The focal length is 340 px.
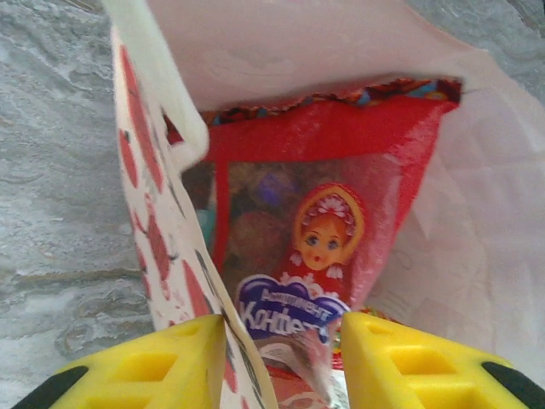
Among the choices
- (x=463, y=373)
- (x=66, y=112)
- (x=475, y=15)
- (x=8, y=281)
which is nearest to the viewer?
(x=463, y=373)

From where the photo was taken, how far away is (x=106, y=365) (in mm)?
64

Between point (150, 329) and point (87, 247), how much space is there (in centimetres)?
9.2

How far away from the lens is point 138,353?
7.0 centimetres

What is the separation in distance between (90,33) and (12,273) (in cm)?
21.4

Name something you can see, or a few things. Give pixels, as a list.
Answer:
- large red packet (341,169)

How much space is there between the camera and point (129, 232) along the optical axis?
0.986ft

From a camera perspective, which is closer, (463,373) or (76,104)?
(463,373)

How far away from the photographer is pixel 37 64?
27.7 cm

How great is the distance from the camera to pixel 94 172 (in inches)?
11.41

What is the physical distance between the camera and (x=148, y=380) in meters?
0.072

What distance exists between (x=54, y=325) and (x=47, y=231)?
77 millimetres

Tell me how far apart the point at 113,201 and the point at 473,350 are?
29.5cm

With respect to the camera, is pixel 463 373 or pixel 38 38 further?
pixel 38 38

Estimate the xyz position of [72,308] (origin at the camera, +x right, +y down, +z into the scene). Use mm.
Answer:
(-171, 86, 277)

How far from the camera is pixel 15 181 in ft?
0.872

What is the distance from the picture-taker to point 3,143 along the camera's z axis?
264 mm

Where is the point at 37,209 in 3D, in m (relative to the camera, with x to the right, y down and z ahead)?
(-0.196, 0.003, 0.271)
